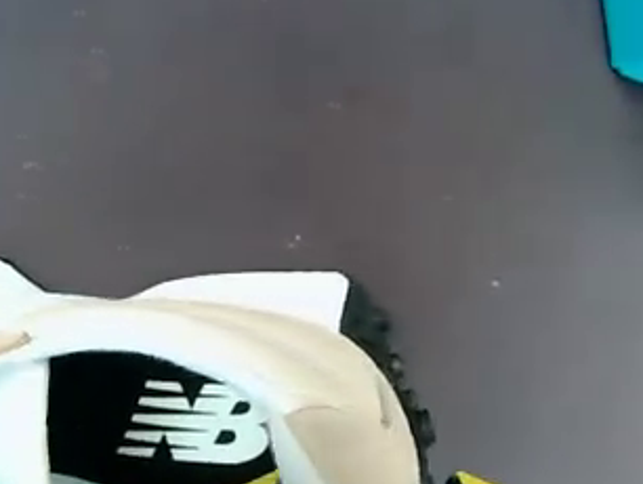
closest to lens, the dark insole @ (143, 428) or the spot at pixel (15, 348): spot at pixel (15, 348)
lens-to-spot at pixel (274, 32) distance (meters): 0.17
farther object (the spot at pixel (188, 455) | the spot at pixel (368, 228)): spot at pixel (368, 228)
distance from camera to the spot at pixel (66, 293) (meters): 0.17
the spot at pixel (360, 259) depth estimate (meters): 0.17
